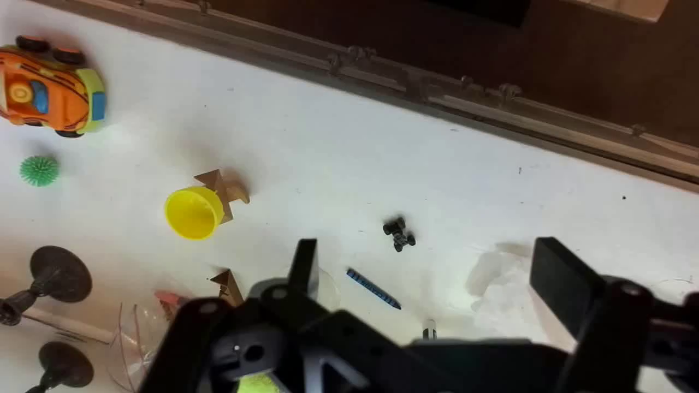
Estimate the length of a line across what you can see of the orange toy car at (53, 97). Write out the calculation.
Real size ~ 9.1 cm
Edge pixels: (53, 46), (53, 129)
Size in the image = 129 - 46 = 83 px
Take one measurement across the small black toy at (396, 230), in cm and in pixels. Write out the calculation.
Real size ~ 3.5 cm
Edge pixels: (390, 219), (405, 245)
Size in the image = sqrt((405 - 390)**2 + (245 - 219)**2) = 30 px
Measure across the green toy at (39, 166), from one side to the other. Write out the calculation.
Real size ~ 4.0 cm
Edge pixels: (38, 155), (41, 187)
Size in the image = sqrt((41 - 38)**2 + (187 - 155)**2) = 32 px
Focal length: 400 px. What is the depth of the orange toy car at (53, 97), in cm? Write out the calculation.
Depth = focal length * real size / size in the image = 400 * 9.1 / 83 = 43.9 cm
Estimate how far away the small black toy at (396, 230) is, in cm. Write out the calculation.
Depth = focal length * real size / size in the image = 400 * 3.5 / 30 = 46.7 cm
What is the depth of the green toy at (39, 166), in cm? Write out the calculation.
Depth = focal length * real size / size in the image = 400 * 4.0 / 32 = 50.0 cm
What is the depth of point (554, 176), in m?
0.430
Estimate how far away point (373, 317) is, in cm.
53.3
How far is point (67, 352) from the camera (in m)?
0.616
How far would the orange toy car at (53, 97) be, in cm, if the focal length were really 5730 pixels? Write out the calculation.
Depth = focal length * real size / size in the image = 5730 * 9.1 / 83 = 628.2 cm
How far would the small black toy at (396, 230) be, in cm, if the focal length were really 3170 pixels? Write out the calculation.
Depth = focal length * real size / size in the image = 3170 * 3.5 / 30 = 369.8 cm
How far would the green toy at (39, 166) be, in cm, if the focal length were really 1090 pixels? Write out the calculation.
Depth = focal length * real size / size in the image = 1090 * 4.0 / 32 = 136.2 cm
